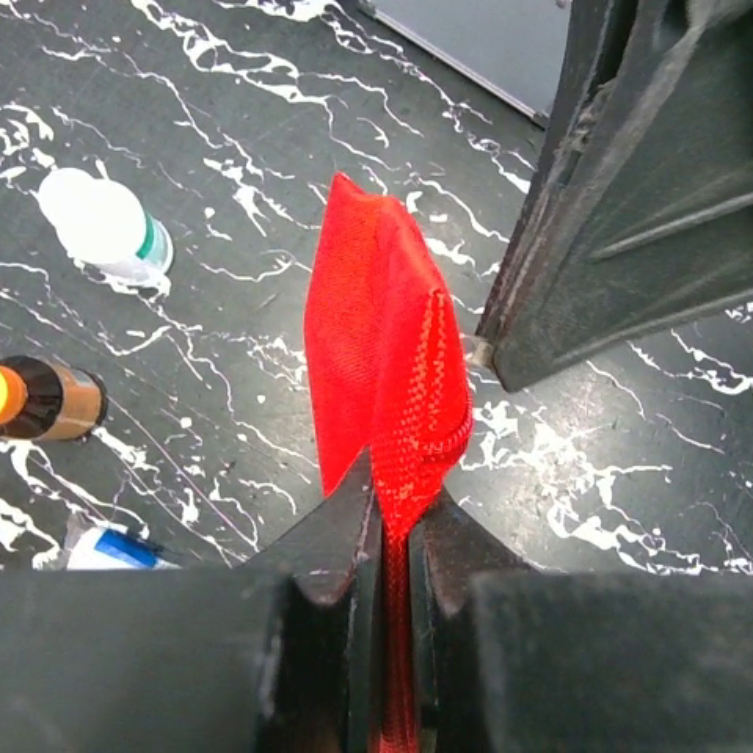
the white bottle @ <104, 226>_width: 5 cm
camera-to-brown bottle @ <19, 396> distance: 30 cm
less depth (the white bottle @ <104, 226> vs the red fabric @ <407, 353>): the red fabric
